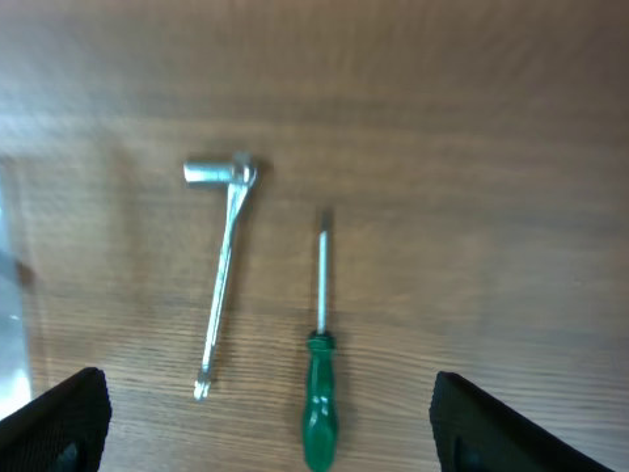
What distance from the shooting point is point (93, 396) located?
0.083m

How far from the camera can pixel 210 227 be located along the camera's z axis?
223 mm

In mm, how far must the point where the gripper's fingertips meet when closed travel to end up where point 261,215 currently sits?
137

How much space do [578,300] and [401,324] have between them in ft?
0.287

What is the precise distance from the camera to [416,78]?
215 millimetres

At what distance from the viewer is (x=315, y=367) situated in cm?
21.7

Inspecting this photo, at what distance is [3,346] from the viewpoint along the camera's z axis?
9.09 inches

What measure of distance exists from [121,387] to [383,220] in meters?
0.174

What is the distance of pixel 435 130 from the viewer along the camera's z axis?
21.7 centimetres

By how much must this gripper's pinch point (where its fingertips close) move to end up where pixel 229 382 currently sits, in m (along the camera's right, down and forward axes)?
(-0.037, 0.046, 0.138)

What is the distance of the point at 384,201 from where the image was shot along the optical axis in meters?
0.221

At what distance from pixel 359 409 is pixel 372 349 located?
3.5cm

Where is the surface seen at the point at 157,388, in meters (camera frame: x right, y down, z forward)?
(-0.089, 0.087, 0.233)

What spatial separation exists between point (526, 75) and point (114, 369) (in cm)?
26.5

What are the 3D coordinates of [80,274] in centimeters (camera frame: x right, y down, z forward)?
(-13.1, 2.2, 22.6)

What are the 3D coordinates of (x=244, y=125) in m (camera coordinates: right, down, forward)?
(-0.037, -0.057, 0.217)

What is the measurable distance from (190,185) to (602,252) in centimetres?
20.9

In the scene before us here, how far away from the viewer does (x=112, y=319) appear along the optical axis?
0.750 ft

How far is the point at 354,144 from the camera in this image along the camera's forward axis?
8.59 inches

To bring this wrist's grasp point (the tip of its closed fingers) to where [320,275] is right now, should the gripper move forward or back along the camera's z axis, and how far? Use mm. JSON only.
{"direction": "forward", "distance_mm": 130}

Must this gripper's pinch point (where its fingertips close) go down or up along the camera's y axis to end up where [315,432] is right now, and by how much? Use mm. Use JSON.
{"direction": "down", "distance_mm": 65}

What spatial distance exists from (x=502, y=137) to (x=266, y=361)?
166 mm
